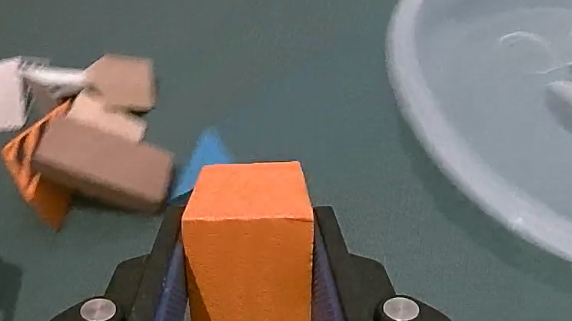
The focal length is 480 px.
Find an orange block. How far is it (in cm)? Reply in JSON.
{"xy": [248, 271], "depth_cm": 9.9}
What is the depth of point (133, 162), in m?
0.205
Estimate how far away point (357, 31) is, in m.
0.275
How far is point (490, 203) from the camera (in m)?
0.147
